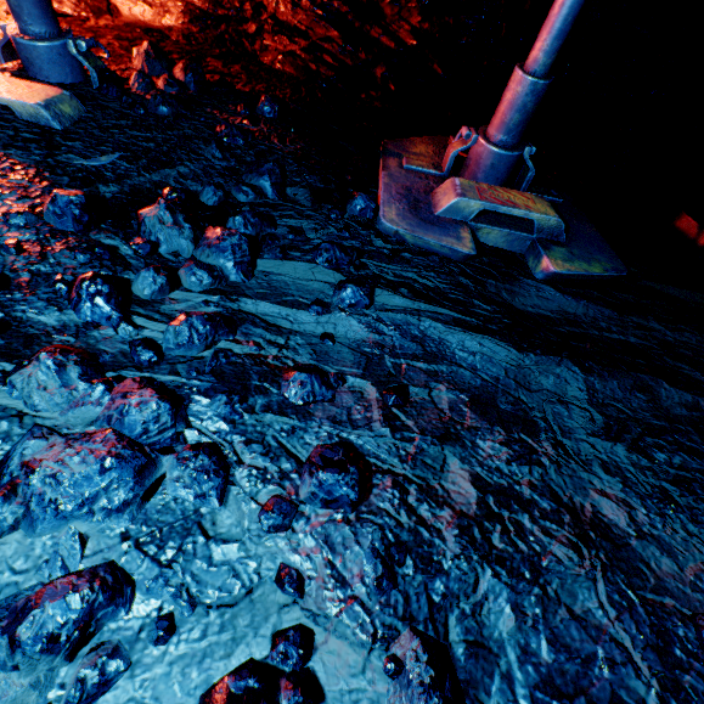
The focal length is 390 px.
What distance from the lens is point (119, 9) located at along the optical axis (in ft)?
13.7

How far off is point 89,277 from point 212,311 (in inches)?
19.8

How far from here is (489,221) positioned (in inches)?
106

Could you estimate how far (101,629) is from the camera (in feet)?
3.42

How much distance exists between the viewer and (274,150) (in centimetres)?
286

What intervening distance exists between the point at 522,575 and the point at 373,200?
2.19m

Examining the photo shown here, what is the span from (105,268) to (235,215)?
73 cm

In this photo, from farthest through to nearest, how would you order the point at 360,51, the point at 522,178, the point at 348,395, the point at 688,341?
the point at 360,51 > the point at 522,178 > the point at 688,341 > the point at 348,395

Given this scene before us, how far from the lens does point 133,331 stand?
163cm

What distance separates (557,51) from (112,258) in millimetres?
2892

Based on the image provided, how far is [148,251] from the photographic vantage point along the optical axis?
1.93 m

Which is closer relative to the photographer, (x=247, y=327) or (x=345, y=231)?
(x=247, y=327)

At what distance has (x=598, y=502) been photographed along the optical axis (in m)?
1.56

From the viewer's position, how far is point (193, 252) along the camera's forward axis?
2.05m

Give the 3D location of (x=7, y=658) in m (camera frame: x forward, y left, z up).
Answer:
(0.95, 0.82, -0.73)

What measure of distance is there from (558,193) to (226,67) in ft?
11.3

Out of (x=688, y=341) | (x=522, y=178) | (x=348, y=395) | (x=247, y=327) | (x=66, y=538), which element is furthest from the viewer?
(x=522, y=178)

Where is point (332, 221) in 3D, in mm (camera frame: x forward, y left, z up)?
(2496, 128, 846)

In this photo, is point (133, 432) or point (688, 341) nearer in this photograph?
point (133, 432)

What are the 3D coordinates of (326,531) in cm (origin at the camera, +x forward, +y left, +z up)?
(128, 8, -58)

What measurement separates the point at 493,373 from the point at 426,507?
2.68 ft

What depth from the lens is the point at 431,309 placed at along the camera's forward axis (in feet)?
6.91

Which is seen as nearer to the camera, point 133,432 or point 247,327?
point 133,432
